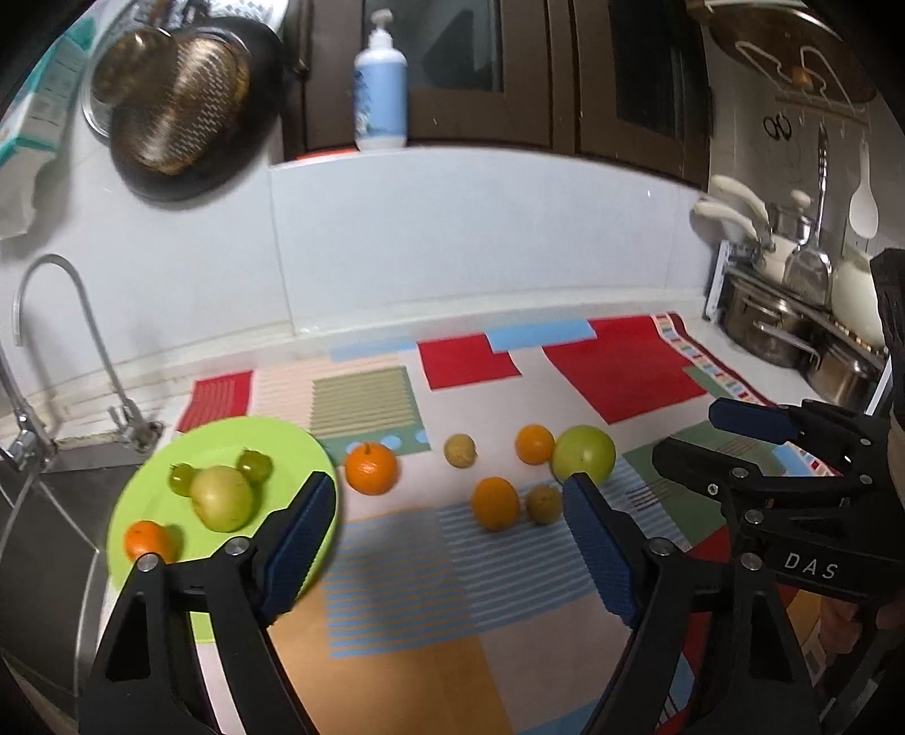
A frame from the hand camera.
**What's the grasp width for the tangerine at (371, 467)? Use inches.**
My estimate is 1.6 inches.

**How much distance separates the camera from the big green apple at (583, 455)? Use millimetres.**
I'd say 231 millimetres.

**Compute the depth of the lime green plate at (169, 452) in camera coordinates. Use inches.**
The lime green plate at (169, 452) sits about 9.9 inches away.

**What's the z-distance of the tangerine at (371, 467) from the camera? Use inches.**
Depth: 9.4 inches.

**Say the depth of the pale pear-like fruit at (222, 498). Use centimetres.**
Looks like 19.3 centimetres.

